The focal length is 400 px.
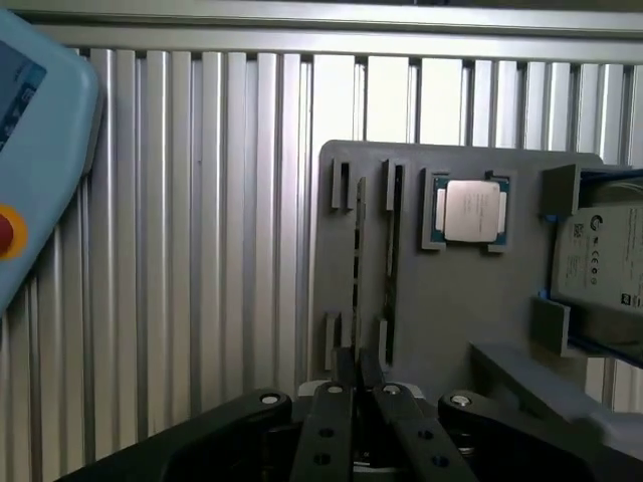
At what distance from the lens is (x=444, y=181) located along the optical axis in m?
0.274

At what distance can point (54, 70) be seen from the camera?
24.7cm

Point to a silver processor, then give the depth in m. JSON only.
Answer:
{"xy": [469, 212], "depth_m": 0.273}

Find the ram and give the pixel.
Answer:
(355, 261)

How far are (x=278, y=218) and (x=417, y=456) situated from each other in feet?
0.761

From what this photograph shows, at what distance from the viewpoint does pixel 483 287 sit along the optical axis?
289mm

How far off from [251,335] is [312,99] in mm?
180

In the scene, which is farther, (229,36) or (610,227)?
(229,36)

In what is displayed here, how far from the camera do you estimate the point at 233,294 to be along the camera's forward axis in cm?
29.4

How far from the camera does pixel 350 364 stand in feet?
0.442

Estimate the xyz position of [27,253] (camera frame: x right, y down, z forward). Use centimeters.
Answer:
(-19.1, 0.5, 25.5)

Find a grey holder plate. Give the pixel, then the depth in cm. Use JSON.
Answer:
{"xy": [473, 302], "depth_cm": 28.9}

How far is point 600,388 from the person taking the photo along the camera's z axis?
11.95 inches

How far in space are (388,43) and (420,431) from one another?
0.915ft

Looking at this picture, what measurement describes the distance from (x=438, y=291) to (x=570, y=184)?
0.111 m

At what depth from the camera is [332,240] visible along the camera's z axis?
287 mm

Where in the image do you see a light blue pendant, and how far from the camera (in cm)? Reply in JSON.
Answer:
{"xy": [29, 151], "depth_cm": 24.9}

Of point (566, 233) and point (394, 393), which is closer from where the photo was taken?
point (394, 393)

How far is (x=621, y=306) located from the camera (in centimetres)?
22.2

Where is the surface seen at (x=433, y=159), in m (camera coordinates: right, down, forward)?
(0.081, -0.062, 0.285)

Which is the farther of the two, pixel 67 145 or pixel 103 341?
pixel 103 341
